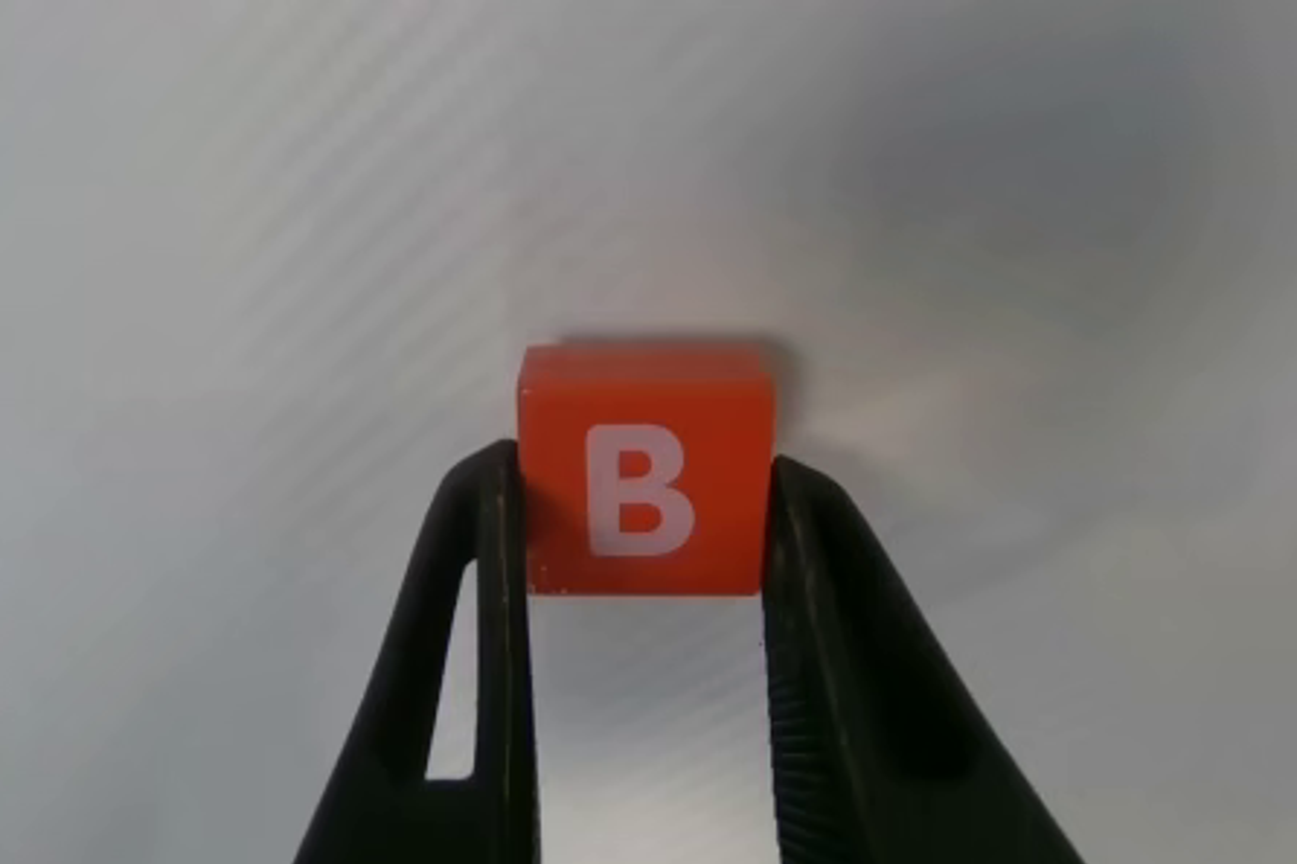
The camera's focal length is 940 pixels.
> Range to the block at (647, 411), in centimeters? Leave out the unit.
11.2
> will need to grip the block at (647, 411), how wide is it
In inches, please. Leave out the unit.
1.2
